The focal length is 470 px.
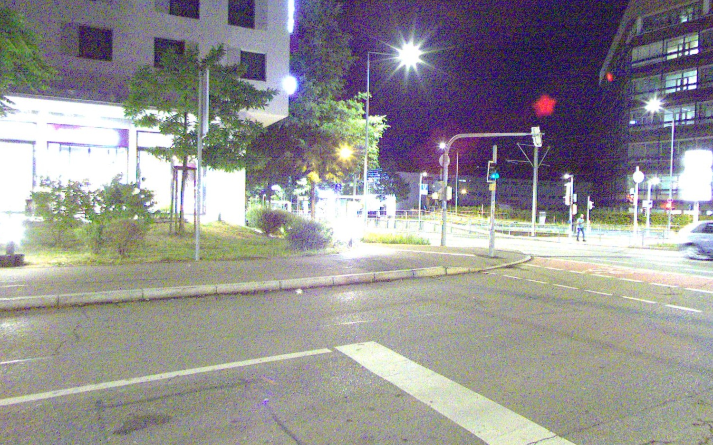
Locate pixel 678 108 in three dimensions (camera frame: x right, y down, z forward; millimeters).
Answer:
(37174, -12725, 55106)

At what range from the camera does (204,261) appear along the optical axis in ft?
29.7

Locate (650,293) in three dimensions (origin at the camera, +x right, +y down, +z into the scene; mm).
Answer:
(5304, 1223, 8658)

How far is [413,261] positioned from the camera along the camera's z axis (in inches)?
424

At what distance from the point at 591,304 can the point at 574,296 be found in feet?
2.29

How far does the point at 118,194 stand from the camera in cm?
1097

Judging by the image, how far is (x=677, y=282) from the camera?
10030 millimetres

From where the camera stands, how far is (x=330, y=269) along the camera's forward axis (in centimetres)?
908

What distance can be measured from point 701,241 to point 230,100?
17124 millimetres

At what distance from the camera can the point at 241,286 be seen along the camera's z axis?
7.61 m

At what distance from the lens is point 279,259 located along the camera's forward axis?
9926 mm

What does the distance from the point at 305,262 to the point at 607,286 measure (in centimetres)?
596

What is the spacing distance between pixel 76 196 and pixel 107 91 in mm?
9796

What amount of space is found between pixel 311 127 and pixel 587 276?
2322cm

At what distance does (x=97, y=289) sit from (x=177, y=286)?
3.51 feet

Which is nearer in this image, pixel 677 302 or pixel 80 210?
pixel 677 302

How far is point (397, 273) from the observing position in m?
9.80

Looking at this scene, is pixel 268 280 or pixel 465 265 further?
pixel 465 265

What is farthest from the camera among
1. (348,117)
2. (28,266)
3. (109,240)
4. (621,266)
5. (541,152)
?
(541,152)

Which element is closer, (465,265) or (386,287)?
(386,287)

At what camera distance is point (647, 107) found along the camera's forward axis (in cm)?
5789

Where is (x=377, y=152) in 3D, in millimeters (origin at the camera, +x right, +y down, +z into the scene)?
(1437, -4803, 33075)

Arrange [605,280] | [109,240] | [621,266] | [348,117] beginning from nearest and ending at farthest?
[109,240], [605,280], [621,266], [348,117]
